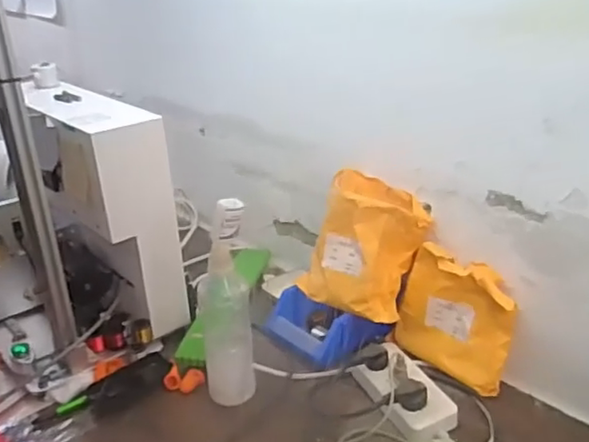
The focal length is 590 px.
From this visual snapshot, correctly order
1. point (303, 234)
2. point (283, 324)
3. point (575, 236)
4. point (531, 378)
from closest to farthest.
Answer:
point (575, 236), point (531, 378), point (283, 324), point (303, 234)

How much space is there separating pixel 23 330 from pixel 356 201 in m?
0.541

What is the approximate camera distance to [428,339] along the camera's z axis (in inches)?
32.53

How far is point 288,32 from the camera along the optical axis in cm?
106.4

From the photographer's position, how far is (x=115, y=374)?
2.708 ft

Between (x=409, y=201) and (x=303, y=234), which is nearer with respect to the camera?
(x=409, y=201)

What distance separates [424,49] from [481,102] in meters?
0.111

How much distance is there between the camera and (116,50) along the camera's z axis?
1.413 m

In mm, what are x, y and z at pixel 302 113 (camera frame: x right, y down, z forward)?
(15, -193, 1066)

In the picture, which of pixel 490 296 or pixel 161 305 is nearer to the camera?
pixel 490 296

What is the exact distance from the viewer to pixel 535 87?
66.6 centimetres

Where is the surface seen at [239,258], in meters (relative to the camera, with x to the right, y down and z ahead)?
(-0.101, 0.070, 1.114)

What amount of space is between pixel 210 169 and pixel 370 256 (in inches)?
19.93

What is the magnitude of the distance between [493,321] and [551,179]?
0.663 feet

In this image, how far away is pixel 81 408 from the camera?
0.790 metres

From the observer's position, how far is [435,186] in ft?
2.607

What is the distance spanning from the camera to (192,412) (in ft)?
2.506

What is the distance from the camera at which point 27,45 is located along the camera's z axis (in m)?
1.615

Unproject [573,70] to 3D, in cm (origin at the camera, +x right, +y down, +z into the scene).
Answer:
(30.4, -16.4, 62.6)

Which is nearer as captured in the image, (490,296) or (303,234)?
(490,296)

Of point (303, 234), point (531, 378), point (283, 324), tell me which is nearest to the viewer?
point (531, 378)

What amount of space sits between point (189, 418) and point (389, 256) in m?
0.338

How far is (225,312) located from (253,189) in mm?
442
